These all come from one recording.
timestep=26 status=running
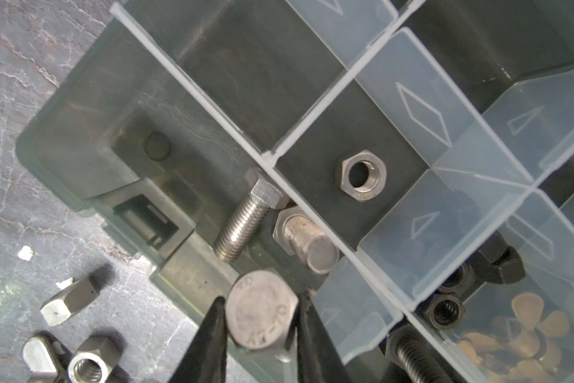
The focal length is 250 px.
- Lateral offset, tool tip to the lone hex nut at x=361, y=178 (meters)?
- Just about 0.059 meters right.
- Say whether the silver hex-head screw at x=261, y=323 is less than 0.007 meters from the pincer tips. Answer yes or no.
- No.
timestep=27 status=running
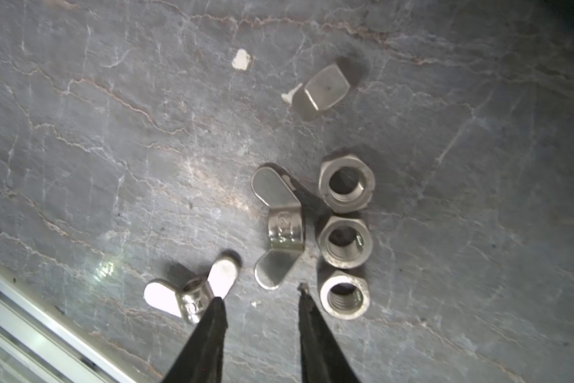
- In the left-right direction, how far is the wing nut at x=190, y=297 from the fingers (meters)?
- Should be 0.036 meters left.
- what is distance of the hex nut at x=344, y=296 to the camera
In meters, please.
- Roughly 0.132 meters from the viewpoint.
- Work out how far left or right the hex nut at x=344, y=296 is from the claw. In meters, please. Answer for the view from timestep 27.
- Should be 0.046 meters right.
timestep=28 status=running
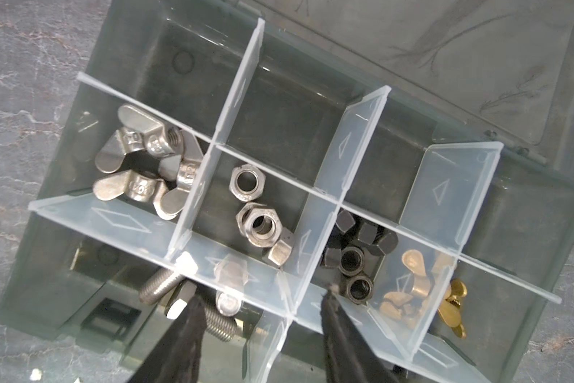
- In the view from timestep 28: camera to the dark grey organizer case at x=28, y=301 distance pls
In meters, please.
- Maybe 0.143 meters.
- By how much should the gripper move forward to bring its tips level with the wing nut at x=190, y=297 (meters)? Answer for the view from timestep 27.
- Around 0.029 meters forward.
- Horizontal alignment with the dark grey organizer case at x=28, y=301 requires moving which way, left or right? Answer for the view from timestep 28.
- I'd say left.
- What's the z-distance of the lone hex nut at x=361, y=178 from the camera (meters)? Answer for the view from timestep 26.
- Around 0.140 meters.
